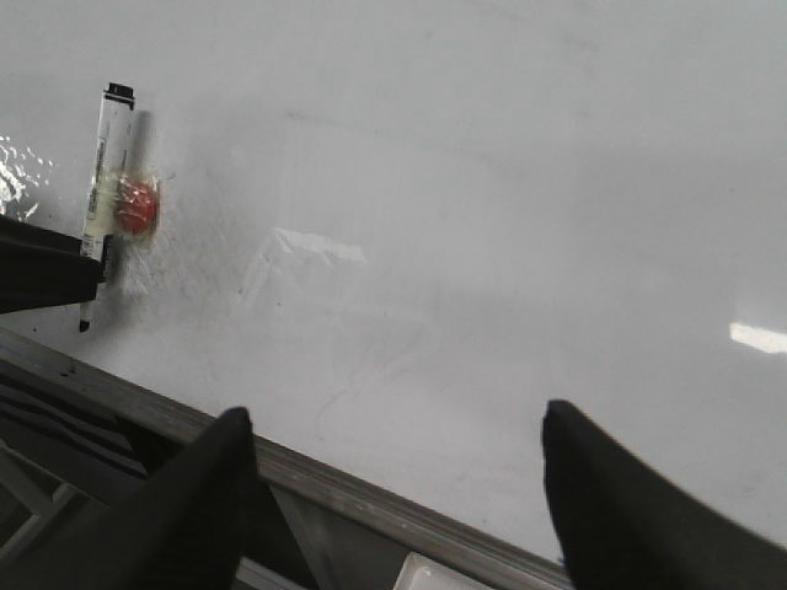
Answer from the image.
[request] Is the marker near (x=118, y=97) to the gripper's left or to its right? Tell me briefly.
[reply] Left, no doubt.
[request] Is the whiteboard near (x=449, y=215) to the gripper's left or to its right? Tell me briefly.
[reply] Right, no doubt.
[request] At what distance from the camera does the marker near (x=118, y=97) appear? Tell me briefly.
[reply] Maybe 33.5 centimeters.
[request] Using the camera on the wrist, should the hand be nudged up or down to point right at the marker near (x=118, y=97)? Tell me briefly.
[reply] Needs to go up.
